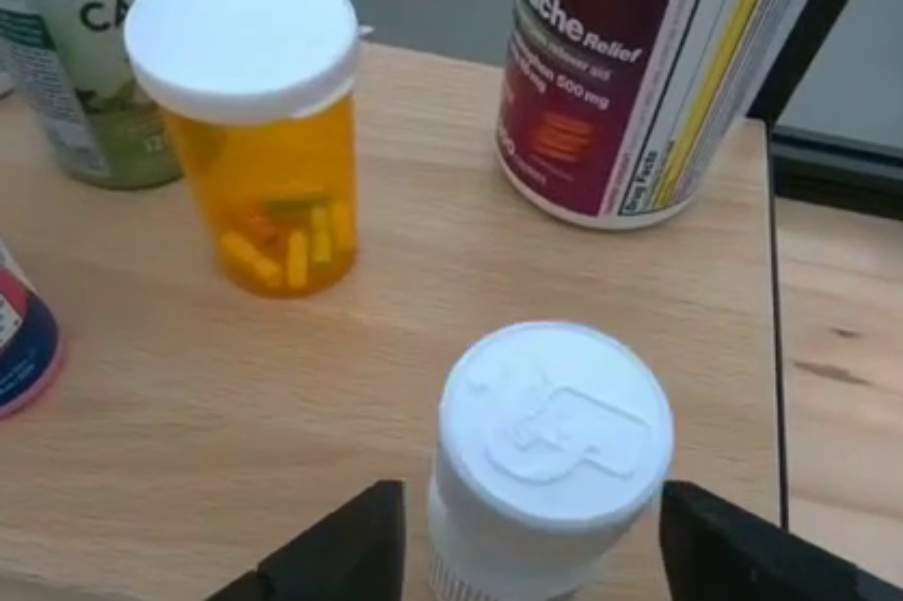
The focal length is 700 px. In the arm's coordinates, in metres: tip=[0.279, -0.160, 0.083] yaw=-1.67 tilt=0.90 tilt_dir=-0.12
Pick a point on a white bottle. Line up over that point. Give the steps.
White bottle: at (543, 470)
Spot straight below the gripper: (546, 506)
Offset right in the image: about -0.002 m
Offset up in the image: about -0.002 m
Image right, in the arm's axes = (cos(yaw), sin(yaw)) = (cos(-1.67), sin(-1.67)) = (-0.099, -0.995)
Image up, in the arm's axes = (-sin(yaw), cos(yaw)) = (0.995, -0.099)
Move = offset right * image right + offset up * image up = -0.002 * (-0.099, -0.995) + (-0.002) * (0.995, -0.099) = (-0.002, 0.002) m
New position = tip + move = (0.279, -0.160) + (-0.002, 0.002) = (0.277, -0.158) m
Distance to move = sqrt((-0.002)^2 + 0.002^2) = 0.003 m
Lined up to begin with (within 0.02 m)? 0.003 < 0.02, so yes
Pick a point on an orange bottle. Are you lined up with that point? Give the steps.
Orange bottle: at (268, 154)
Spot straight below the gripper: (546, 506)
Offset right in the image: about -0.053 m
Offset up in the image: about 0.073 m
Image right, in the arm's axes = (cos(yaw), sin(yaw)) = (cos(-1.67), sin(-1.67)) = (-0.099, -0.995)
Image up, in the arm's axes = (-sin(yaw), cos(yaw)) = (0.995, -0.099)
Move = offset right * image right + offset up * image up = -0.053 * (-0.099, -0.995) + 0.073 * (0.995, -0.099) = (0.078, 0.046) m
New position = tip + move = (0.279, -0.160) + (0.078, 0.046) = (0.357, -0.114) m
Distance to move = sqrt(0.078^2 + 0.046^2) = 0.091 m
Lined up (within 0.02 m)? 0.091 >= 0.02, so no
